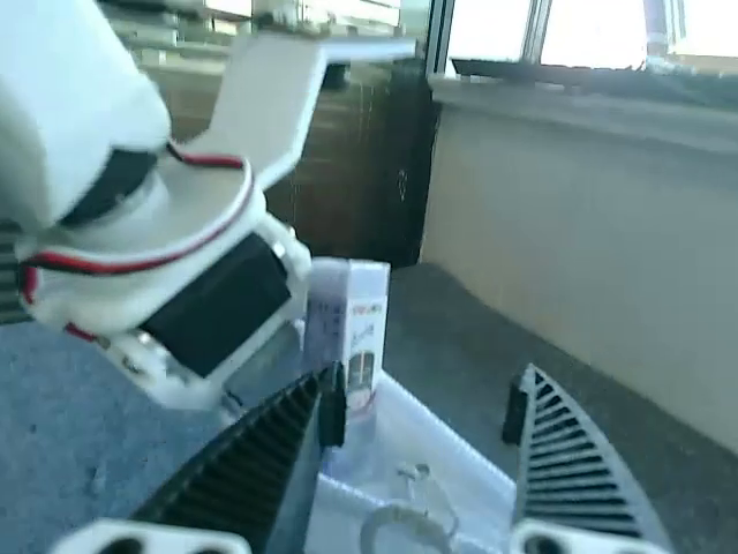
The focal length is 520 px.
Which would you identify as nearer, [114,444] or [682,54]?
[114,444]

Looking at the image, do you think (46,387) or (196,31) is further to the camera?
(196,31)

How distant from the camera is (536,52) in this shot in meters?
0.73

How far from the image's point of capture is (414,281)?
67.2cm

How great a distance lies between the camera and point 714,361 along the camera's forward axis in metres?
0.43

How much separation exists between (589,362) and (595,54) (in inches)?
20.08

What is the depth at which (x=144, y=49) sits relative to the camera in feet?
1.76

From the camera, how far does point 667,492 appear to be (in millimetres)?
379

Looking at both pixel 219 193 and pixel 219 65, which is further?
pixel 219 65

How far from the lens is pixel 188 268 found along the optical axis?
108 mm

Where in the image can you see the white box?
(346, 329)

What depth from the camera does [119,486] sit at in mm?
335

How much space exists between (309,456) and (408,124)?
62.2 cm

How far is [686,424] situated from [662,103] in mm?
271

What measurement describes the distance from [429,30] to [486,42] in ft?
0.29

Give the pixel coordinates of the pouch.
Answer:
(430, 494)

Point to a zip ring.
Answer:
(399, 533)

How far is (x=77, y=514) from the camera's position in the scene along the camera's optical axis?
313mm

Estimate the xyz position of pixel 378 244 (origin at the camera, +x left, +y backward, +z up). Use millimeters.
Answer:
(6, -755, 49)

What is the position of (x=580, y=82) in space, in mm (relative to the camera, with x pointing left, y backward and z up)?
(-173, -456, 170)
